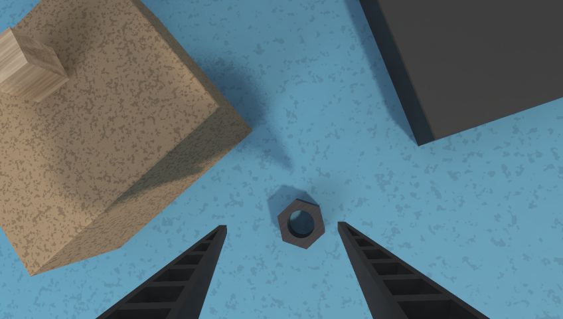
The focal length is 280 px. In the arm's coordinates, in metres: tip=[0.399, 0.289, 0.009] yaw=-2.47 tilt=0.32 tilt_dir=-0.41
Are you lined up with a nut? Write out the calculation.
Nut: pixel (291, 233)
Where the gripper would land: (293, 215)
Error right in the image ≈ 0.000 m
Error up in the image ≈ -0.011 m
Image right, in the arm's axes = (cos(yaw), sin(yaw)) = (cos(-2.47), sin(-2.47)) = (-0.783, -0.622)
Image up, in the arm's axes = (-sin(yaw), cos(yaw)) = (0.622, -0.783)
Move = error right × image right + error up × image up = 0.000 × (-0.783, -0.622) + (-0.011) × (0.622, -0.783) = (-0.007, 0.009) m
Goal = tip + move = (0.399, 0.289) + (-0.007, 0.009) = (0.392, 0.298) m
Distance to move = √((-0.007)² + 0.009²) = 0.011 m
Lined up (within 0.02 m)? 0.011 < 0.02, so yes
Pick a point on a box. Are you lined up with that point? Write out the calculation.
Box: pixel (105, 133)
Where the gripper would land: (293, 215)
Error right in the image ≈ -0.104 m
Error up in the image ≈ 0.060 m
Image right, in the arm's axes = (cos(yaw), sin(yaw)) = (cos(-2.47), sin(-2.47)) = (-0.783, -0.622)
Image up, in the arm's axes = (-sin(yaw), cos(yaw)) = (0.622, -0.783)
Move = error right × image right + error up × image up = -0.104 × (-0.783, -0.622) + 0.060 × (0.622, -0.783) = (0.119, 0.018) m
Goal = tip + move = (0.399, 0.289) + (0.119, 0.018) = (0.518, 0.307) m
Distance to move = √(0.119² + 0.018²) = 0.120 m
Lined up (within 0.02 m)? 0.120 ≥ 0.02, so no
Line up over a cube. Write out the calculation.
Cube: pixel (28, 66)
Where the gripper would land: (293, 215)
Error right in the image ≈ -0.133 m
Error up in the image ≈ 0.094 m
Image right, in the arm's axes = (cos(yaw), sin(yaw)) = (cos(-2.47), sin(-2.47)) = (-0.783, -0.622)
Image up, in the arm's axes = (-sin(yaw), cos(yaw)) = (0.622, -0.783)
Move = error right × image right + error up × image up = -0.133 × (-0.783, -0.622) + 0.094 × (0.622, -0.783) = (0.163, 0.009) m
Goal = tip + move = (0.399, 0.289) + (0.163, 0.009) = (0.562, 0.298) m
Distance to move = √(0.163² + 0.009²) = 0.163 m
Already lined up (within 0.02 m)? 0.163 ≥ 0.02, so no
